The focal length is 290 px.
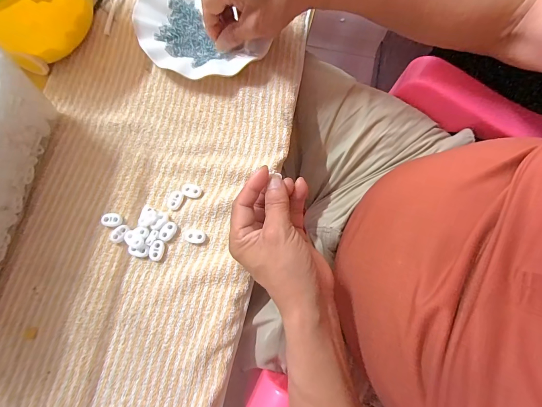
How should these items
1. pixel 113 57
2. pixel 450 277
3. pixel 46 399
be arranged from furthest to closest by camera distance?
pixel 113 57 → pixel 46 399 → pixel 450 277

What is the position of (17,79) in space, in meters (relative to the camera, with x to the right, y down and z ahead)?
(-0.255, -0.125, 0.294)

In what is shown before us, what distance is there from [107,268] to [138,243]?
0.046 m

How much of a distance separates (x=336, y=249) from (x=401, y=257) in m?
0.110

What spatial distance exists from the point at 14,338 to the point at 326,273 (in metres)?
0.331

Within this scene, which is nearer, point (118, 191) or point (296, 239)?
point (296, 239)

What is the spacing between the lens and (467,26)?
1.044ft

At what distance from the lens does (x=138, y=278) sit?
320 millimetres

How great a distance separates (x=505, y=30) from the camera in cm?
31.0

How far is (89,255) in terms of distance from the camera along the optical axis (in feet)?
1.070

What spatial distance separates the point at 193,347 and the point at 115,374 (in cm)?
8.2

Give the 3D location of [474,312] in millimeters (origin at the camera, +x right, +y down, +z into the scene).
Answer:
(148, 79, 212)

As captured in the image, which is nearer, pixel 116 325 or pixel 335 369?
pixel 335 369

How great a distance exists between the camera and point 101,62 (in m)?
0.391

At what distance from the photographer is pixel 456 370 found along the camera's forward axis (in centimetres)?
20.7

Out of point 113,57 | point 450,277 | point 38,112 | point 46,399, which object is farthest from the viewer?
point 113,57

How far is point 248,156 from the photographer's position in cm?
35.4

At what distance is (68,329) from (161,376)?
11.1 cm

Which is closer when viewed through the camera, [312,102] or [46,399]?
[46,399]

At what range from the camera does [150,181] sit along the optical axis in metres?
0.347

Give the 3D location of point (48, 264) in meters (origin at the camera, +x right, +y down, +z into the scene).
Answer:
(-0.247, 0.068, 0.324)

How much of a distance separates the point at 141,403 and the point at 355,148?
39.7 centimetres

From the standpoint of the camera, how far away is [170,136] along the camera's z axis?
362mm
